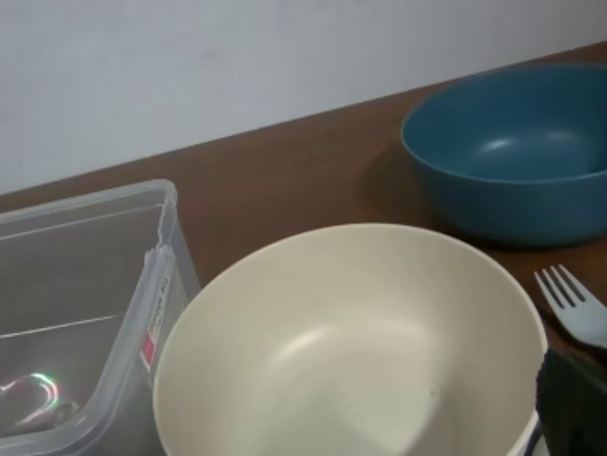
gap fingertips the blue bowl at x=541, y=141	41.1 centimeters
the container at x=47, y=287 lateral offset from jaws	left by 15.1 centimeters
jaw tips to the container at x=47, y=287 forward along the approach axis	25.5 centimeters
